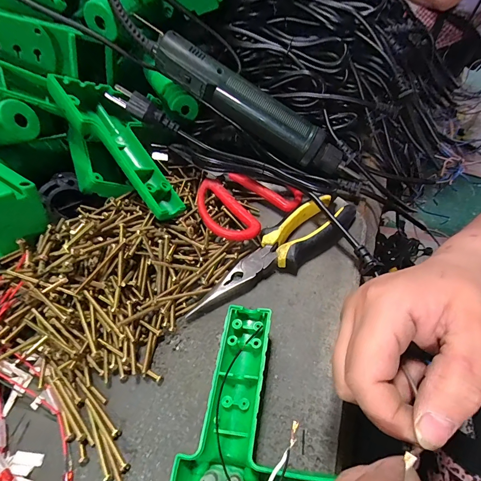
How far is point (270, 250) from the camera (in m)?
0.281
